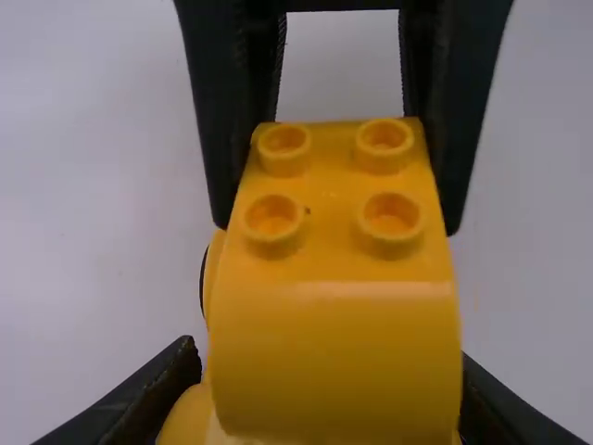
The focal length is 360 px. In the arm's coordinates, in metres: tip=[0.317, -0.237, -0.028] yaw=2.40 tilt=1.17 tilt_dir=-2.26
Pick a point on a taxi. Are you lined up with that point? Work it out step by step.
Taxi: pixel (337, 356)
Going straight down, the gripper lands at: (306, 357)
Gap right in the image ≈ 0.011 m
Gap up in the image ≈ -0.018 m
Image right, in the arm's axes = (cos(yaw), sin(yaw)) = (cos(2.40), sin(2.40)) = (-0.737, 0.675)
Image up, in the arm's axes = (-sin(yaw), cos(yaw)) = (-0.675, -0.737)
Move = gap right × image right + gap up × image up = 0.011 × (-0.737, 0.675) + (-0.018) × (-0.675, -0.737) = (0.004, 0.021) m
New position = tip + move = (0.317, -0.237) + (0.004, 0.021) = (0.321, -0.216) m
Length of the move = √(0.004² + 0.021²) = 0.021 m
Lined up (within 0.02 m)? 0.021 ≥ 0.02, so no
